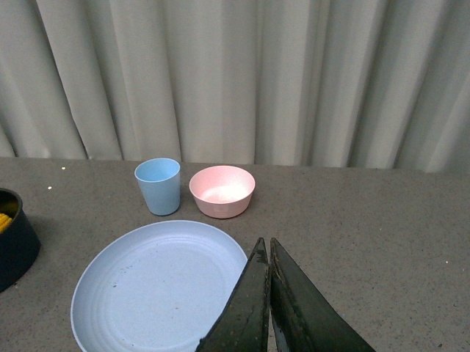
<question>I'd like to know the width of the cup at (162, 201). (in cm) Number only.</question>
<answer>6.6</answer>
<question>For this image, determine the depth of the blue plate. (in cm) Number only.</question>
<answer>38.8</answer>
<question>Quick question, how long is the cup at (162, 201) (cm)? Number only.</question>
<answer>10.3</answer>
